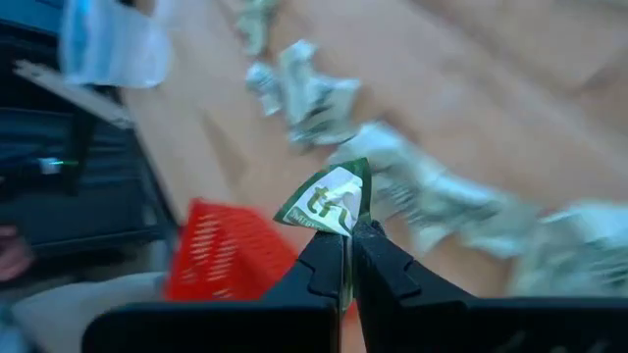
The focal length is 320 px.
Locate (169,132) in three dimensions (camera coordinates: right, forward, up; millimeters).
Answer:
(-188, 396, 56)

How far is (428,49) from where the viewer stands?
190 mm

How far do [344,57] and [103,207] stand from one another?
233.0 cm

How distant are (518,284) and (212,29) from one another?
34.7 centimetres

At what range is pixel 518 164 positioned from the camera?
0.531 ft

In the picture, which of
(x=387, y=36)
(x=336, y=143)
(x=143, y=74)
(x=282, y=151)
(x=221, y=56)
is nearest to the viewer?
(x=387, y=36)

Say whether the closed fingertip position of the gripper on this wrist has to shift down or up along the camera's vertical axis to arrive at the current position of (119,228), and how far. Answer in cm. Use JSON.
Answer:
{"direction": "down", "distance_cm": 32.3}

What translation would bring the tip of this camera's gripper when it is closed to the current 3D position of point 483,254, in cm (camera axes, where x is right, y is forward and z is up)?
(7.9, 6.3, -2.4)

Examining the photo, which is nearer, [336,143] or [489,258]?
[489,258]

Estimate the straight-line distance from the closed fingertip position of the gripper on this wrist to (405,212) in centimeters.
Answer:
9.9

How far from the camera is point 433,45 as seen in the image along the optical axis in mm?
188

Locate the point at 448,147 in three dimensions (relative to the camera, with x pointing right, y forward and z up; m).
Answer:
(0.075, 0.183, 0.017)

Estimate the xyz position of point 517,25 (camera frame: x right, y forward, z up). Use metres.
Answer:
(0.101, 0.161, 0.078)

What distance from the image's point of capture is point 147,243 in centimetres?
224.8

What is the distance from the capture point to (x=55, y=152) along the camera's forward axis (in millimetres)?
595

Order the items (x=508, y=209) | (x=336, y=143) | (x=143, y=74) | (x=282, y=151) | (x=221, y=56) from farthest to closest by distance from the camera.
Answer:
(x=143, y=74)
(x=221, y=56)
(x=282, y=151)
(x=336, y=143)
(x=508, y=209)

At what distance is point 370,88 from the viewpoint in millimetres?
216

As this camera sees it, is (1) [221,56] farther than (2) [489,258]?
Yes

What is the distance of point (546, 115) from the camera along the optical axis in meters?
0.15

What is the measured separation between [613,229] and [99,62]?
453 millimetres

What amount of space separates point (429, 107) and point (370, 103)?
41mm

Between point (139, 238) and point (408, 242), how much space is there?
2.41 m

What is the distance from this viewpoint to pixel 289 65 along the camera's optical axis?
24.8 cm

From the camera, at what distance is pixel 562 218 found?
0.15m

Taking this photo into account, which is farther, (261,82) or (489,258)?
(261,82)

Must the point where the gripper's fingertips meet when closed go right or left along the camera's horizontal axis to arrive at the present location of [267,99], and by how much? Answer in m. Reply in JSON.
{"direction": "left", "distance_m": 0.055}

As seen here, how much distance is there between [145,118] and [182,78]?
0.350 ft
